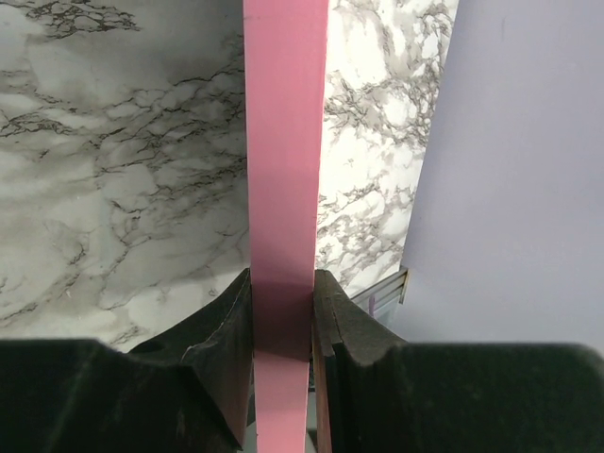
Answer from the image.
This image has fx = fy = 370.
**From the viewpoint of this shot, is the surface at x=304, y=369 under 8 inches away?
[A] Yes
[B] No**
A

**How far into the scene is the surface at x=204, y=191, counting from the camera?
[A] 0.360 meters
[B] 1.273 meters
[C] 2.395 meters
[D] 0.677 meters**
A

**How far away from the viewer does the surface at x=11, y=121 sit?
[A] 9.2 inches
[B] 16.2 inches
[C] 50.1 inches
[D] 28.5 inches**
A

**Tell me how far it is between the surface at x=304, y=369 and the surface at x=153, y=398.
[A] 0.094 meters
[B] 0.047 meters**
A

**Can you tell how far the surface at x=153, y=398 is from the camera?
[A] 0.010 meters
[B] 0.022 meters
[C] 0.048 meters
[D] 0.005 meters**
C

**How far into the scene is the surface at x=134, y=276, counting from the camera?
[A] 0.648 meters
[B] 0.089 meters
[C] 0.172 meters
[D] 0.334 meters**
D

